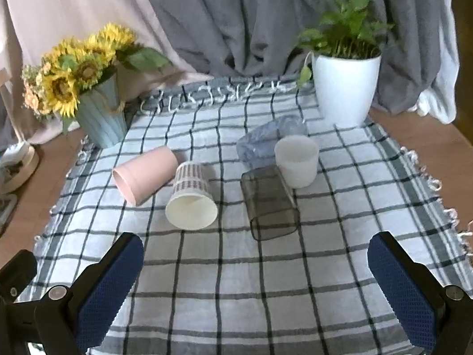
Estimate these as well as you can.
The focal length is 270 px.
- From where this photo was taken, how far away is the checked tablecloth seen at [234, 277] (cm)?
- 31.8 centimetres.
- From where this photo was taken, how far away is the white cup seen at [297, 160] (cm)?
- 39.4 centimetres.
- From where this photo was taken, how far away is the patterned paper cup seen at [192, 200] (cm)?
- 36.1 centimetres.
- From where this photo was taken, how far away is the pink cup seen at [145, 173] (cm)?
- 41.9 centimetres.
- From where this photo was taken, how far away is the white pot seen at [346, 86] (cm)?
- 47.0 centimetres.
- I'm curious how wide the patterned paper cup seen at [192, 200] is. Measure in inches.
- 2.5 inches.
